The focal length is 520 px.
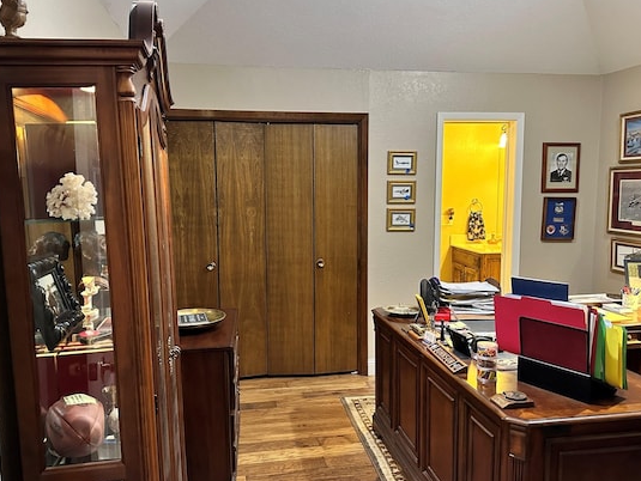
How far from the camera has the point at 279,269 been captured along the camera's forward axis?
4181 millimetres

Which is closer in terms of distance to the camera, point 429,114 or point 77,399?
point 77,399

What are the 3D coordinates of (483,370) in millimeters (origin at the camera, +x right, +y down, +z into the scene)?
(607, 484, 1929)

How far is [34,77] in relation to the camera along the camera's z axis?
110 cm

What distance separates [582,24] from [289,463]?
148 inches

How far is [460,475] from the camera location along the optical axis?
2043mm

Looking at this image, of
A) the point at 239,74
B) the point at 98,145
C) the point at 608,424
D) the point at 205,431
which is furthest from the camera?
the point at 239,74

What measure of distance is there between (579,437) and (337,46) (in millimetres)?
3093

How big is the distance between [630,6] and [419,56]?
141 centimetres

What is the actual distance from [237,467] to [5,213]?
2.20 m

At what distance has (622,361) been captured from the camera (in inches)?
65.7

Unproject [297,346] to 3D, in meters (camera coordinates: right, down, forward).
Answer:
(-0.19, 0.88, 4.27)

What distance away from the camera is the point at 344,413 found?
3.59 meters

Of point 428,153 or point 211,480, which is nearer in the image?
point 211,480

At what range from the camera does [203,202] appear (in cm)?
402

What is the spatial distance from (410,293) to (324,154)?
1.35 meters

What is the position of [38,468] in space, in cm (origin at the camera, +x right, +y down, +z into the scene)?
(-66, 53, 119)

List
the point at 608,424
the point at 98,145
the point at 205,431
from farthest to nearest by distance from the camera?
the point at 205,431
the point at 608,424
the point at 98,145

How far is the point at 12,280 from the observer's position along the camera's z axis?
1.13m

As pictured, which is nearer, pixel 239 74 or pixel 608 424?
pixel 608 424

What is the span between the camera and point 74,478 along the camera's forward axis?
1211 millimetres

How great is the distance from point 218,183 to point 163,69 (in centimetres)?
230

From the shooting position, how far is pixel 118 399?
3.99ft
